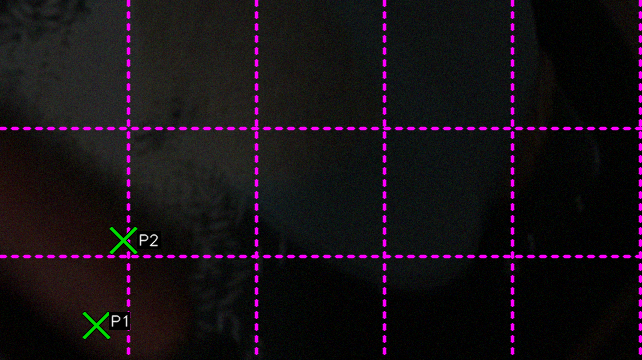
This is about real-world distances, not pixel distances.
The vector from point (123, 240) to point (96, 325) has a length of 0.023 metres.
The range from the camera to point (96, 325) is 0.193 metres.
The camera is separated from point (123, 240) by 0.201 metres.
